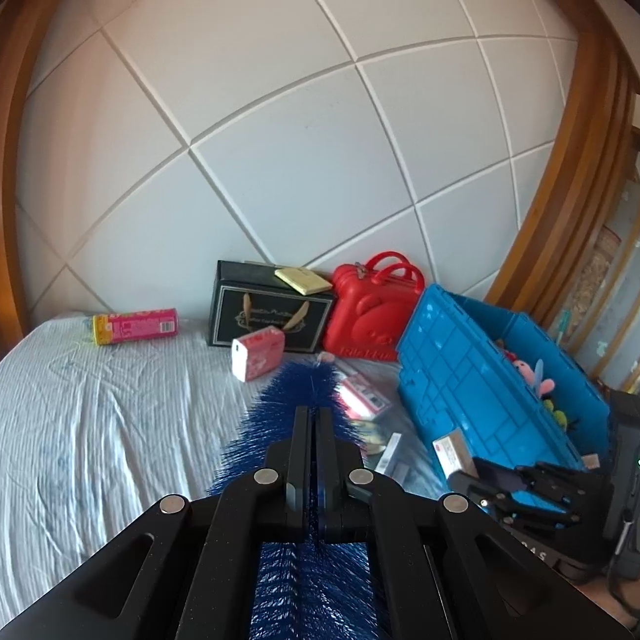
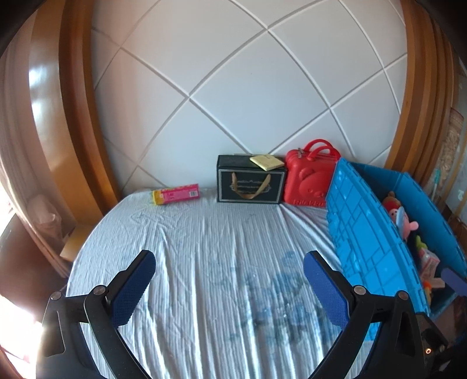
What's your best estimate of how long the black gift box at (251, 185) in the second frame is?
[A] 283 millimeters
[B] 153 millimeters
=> A
